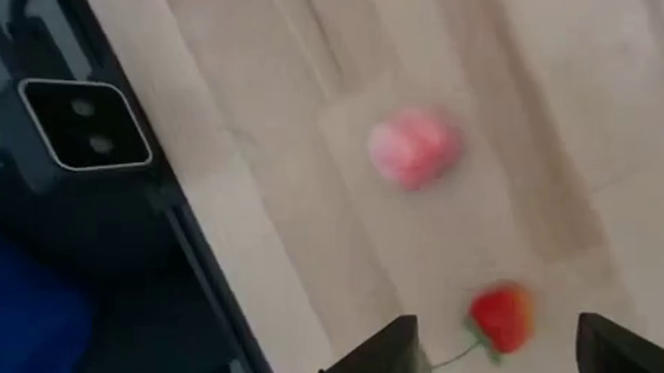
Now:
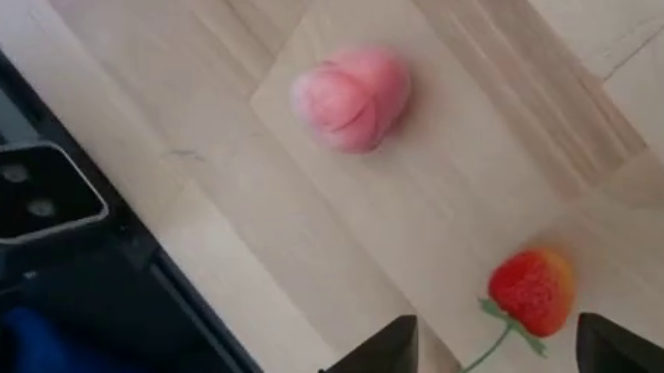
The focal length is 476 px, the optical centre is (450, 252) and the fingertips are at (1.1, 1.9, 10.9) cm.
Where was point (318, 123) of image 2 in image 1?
[385, 160]
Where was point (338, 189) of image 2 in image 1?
[371, 201]
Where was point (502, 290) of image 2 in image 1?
[482, 313]
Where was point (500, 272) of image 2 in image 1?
[483, 300]
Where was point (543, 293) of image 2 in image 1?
[512, 322]
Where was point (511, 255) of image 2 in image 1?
[492, 289]
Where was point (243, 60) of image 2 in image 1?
[323, 85]
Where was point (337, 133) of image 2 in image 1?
[397, 172]
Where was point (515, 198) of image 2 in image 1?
[502, 249]
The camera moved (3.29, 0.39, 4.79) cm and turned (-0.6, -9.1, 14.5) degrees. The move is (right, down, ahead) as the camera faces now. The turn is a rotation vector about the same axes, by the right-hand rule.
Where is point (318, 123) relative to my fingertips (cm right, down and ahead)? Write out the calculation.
In image 1: (385, 160)
Lens distortion: small
Corrected for the turn = (385, 160) rotated by (0.6, 9.1, -14.5) degrees = (439, 166)
Parallax in x = 439 − 318 = 121 px
Pixels from centre = 439 − 450 = -11 px
Depth = (focal length × move right − pixels from centre × move ahead) / parallax = (476 × 3.29 − (-11) × 4.79) / 121 = (1566.04 − (-52.69)) / 121 = 1618.73 / 121 = 13.4 cm
Right of the camera = (x − centre x) × depth / focal length = (318 − 450) × 13.4 / 476 = -3.7 cm
Down from the camera = (y − centre y) × depth / focal length = (123 − 252) × 13.4 / 476 = -3.6 cm
From the fingertips = (right, down, depth) − fingertips = (-3.7, -3.6, 13.4) − (1.1, 1.9, 10.9) = (-4.8, -5.5, 2.5) cm
Between the fingers? no
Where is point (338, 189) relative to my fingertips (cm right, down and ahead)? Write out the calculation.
In image 1: (371, 201)
Lens distortion: small
Corrected for the turn = (371, 201) rotated by (0.6, 9.1, -14.5) degrees = (436, 208)
Parallax in x = 436 − 338 = 98 px
Pixels from centre = 436 − 450 = -14 px
Depth = (focal length × move right − pixels from centre × move ahead) / parallax = (476 × 3.29 − (-14) × 4.79) / 98 = (1566.04 − (-67.06)) / 98 = 1633.1 / 98 = 16.7 cm
Right of the camera = (x − centre x) × depth / focal length = (338 − 450) × 16.7 / 476 = -3.9 cm
Down from the camera = (y − centre y) × depth / focal length = (189 − 252) × 16.7 / 476 = -2.2 cm
From the fingertips = (right, down, depth) − fingertips = (-3.9, -2.2, 16.7) − (1.1, 1.9, 10.9) = (-5.0, -4.1, 5.8) cm
Between the fingers? no
